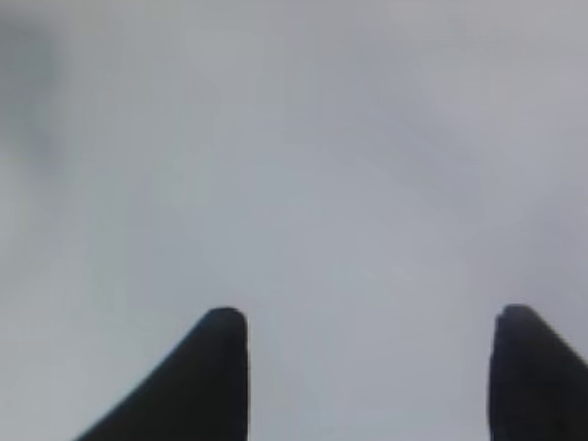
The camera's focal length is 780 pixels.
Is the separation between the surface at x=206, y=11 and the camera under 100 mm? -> No
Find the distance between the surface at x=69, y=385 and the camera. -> About 331 mm
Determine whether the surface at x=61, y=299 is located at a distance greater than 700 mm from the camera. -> No
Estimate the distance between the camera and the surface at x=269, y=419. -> About 346 mm
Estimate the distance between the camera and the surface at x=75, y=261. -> About 323 mm
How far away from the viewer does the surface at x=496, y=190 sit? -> About 347 mm
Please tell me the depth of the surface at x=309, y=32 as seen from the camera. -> About 324 mm
